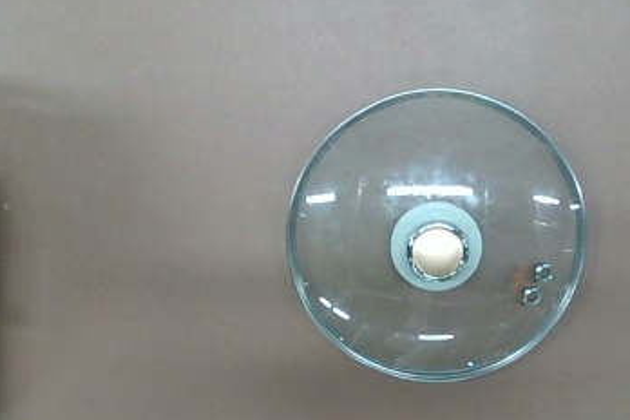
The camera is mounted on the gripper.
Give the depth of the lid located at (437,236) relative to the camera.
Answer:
542 mm
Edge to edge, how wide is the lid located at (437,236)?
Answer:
238 mm
